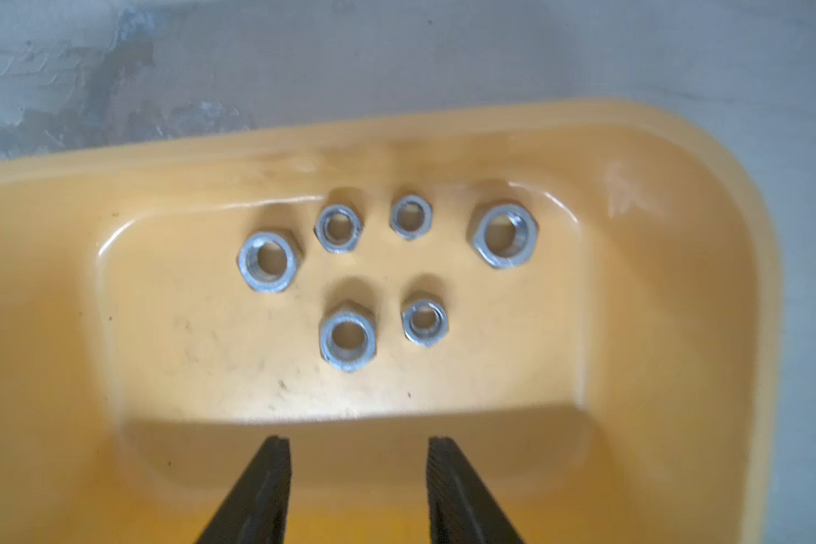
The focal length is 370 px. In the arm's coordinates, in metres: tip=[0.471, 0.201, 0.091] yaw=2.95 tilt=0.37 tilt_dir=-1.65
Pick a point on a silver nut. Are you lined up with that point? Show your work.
Silver nut: at (348, 356)
Spot straight below the gripper: (366, 366)
Gap right in the image: about -0.008 m
Gap up in the image: about 0.003 m
Image right, in the arm's axes = (cos(yaw), sin(yaw)) = (cos(2.95), sin(2.95)) = (-0.982, 0.190)
Image up, in the arm's axes = (-sin(yaw), cos(yaw)) = (-0.190, -0.982)
Move = gap right * image right + gap up * image up = -0.008 * (-0.982, 0.190) + 0.003 * (-0.190, -0.982) = (0.007, -0.004) m
Target = tip + move = (0.471, 0.201) + (0.007, -0.004) = (0.478, 0.197) m
Distance to move = sqrt(0.007^2 + (-0.004)^2) = 0.008 m
Lined up (within 0.02 m)? 0.008 < 0.02, so yes
